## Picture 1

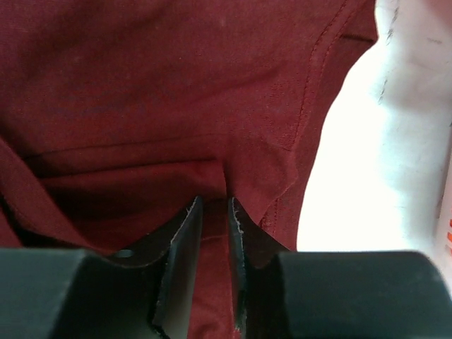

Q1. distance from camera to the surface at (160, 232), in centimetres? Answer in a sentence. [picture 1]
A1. Its depth is about 9.7 centimetres.

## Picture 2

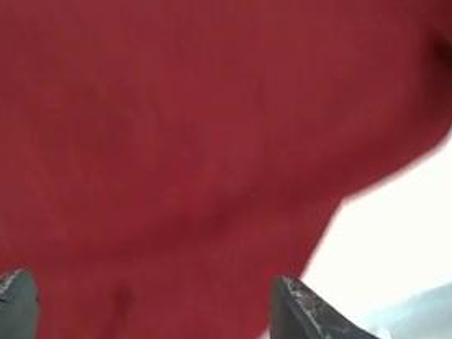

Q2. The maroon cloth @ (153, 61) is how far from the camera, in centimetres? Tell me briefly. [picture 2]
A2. 30.9 centimetres, roughly.

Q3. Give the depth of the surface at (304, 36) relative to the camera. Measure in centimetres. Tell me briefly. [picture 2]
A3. Somewhere near 34.8 centimetres.

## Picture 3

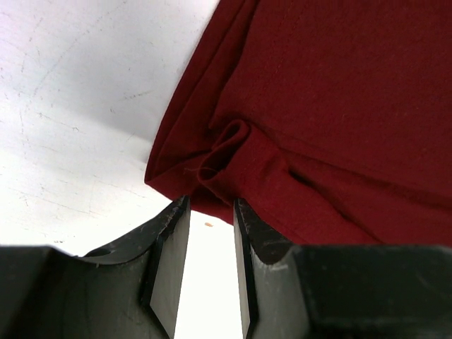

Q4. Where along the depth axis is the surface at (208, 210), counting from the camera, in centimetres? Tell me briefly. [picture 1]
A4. Maybe 15.3 centimetres.

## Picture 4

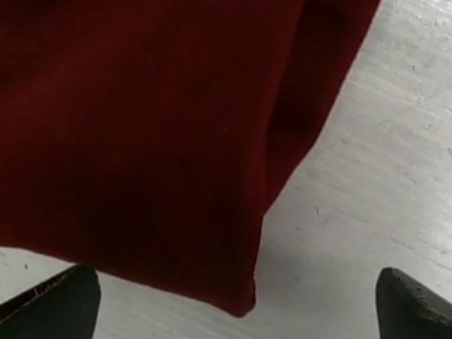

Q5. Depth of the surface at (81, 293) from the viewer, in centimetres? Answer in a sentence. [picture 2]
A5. The depth is 31.5 centimetres.

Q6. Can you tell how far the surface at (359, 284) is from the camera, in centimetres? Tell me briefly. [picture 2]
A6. Estimated at 42.4 centimetres.

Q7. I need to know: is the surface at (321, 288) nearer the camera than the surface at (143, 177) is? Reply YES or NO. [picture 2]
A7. NO.

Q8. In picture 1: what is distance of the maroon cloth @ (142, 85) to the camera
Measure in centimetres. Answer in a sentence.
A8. The camera is 12.8 centimetres from the maroon cloth @ (142, 85).

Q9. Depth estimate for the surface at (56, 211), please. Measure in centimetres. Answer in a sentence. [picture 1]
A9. It's roughly 12.9 centimetres from the lens.

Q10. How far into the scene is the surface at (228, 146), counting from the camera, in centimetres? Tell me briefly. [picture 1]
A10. 14.5 centimetres.

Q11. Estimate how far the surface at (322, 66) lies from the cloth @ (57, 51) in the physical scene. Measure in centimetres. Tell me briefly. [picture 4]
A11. ~7.2 centimetres

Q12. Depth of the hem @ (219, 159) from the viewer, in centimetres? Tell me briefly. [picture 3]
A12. Maybe 15.2 centimetres.

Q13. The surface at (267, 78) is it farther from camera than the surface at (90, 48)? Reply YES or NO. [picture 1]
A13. YES.

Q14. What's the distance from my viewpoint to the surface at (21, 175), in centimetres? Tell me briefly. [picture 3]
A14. Estimated at 17.7 centimetres.

